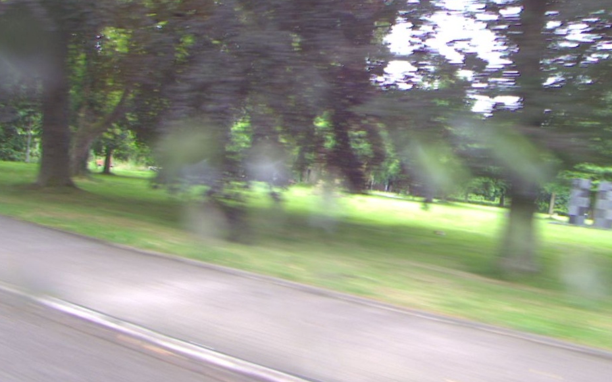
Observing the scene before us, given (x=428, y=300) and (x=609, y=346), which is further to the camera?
(x=428, y=300)

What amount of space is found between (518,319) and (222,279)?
13.0ft

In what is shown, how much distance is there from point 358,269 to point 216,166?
2.78 metres

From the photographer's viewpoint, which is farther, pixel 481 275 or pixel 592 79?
pixel 481 275

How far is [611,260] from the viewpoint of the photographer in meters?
16.3

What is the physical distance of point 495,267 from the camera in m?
11.0

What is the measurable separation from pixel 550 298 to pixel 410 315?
2891 mm

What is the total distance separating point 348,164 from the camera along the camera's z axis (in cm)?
1827

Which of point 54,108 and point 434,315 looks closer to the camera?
point 434,315

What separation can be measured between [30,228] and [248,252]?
13.0ft

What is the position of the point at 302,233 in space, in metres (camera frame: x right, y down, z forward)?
(-0.06, 0.95, 15.33)

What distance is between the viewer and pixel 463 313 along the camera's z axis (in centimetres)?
756

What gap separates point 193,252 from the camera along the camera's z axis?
10.3 m

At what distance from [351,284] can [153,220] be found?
255 inches

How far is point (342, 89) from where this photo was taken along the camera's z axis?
19.3m

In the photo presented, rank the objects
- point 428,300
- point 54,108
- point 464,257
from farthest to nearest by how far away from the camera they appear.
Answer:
point 54,108 > point 464,257 > point 428,300

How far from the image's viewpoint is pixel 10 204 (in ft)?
47.5

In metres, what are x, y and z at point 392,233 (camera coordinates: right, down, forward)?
(2.52, 1.17, 18.62)

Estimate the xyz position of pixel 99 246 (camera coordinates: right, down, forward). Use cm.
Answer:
(-332, 87, 1076)

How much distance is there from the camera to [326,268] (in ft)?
32.6

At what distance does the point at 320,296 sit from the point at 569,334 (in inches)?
121

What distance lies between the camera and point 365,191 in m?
18.8

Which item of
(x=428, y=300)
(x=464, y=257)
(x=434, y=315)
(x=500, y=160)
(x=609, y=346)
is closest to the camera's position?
(x=609, y=346)
